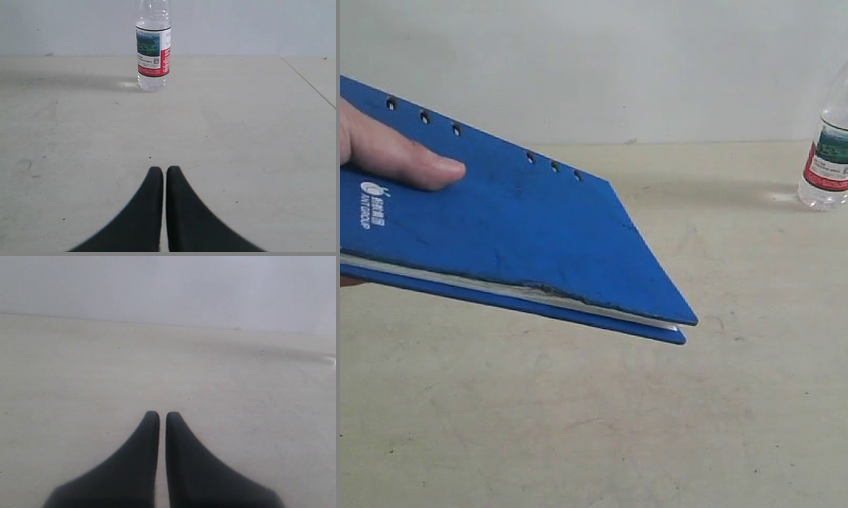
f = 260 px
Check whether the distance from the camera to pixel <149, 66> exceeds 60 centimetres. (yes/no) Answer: No
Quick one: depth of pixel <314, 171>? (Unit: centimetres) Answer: 35.5 centimetres
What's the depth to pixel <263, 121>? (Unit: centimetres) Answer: 44.7 centimetres
